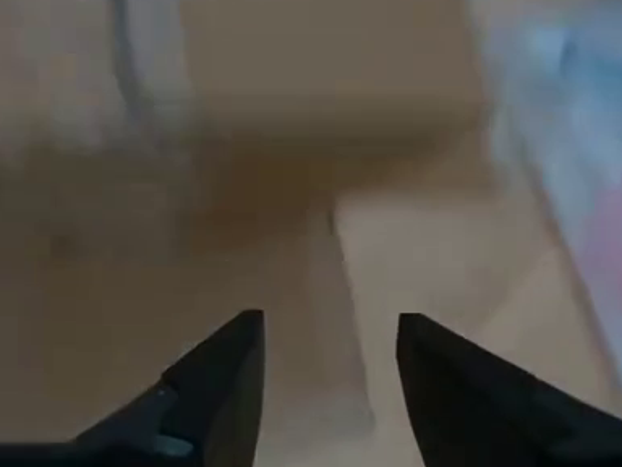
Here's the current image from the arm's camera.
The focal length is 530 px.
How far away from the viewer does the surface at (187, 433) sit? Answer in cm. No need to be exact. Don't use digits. six centimetres
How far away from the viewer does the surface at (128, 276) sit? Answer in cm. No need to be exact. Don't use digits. thirty-three centimetres
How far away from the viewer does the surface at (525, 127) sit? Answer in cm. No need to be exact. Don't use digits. forty-six centimetres
